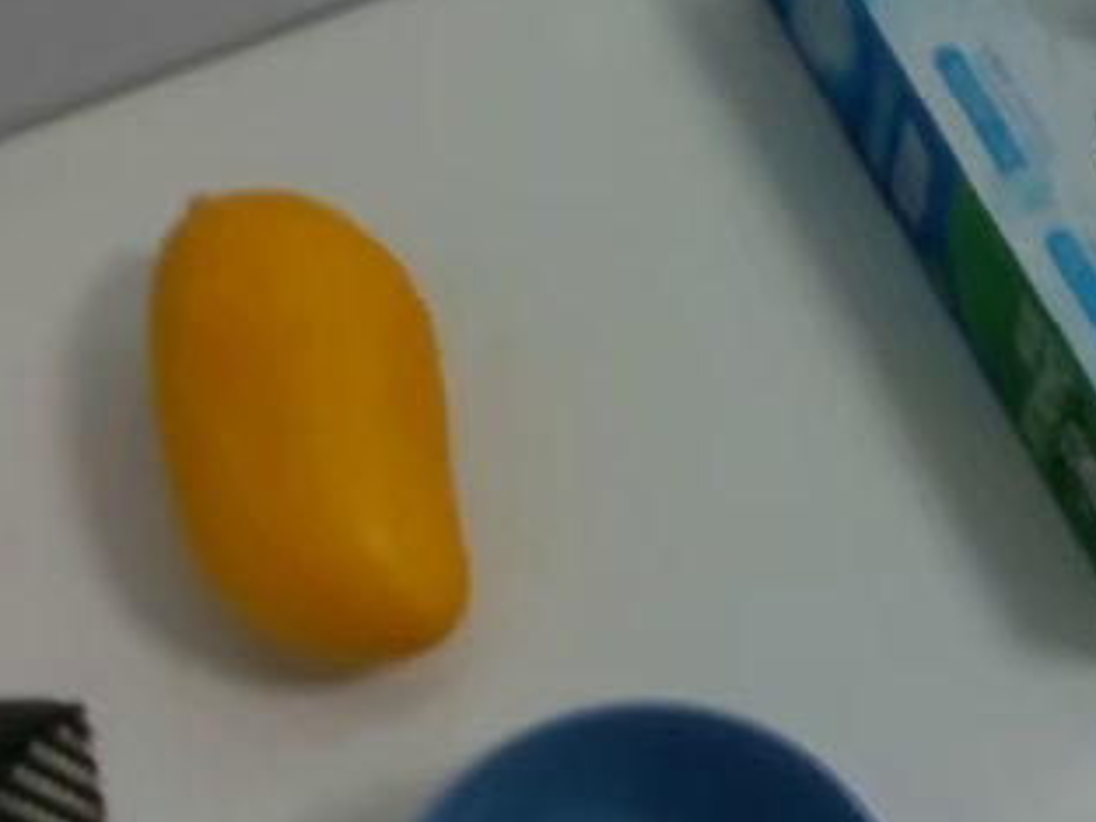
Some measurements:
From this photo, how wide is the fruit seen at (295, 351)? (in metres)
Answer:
0.059 m.
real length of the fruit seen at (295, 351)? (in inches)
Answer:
4.1 in.
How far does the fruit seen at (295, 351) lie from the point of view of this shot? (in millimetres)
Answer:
455 mm.
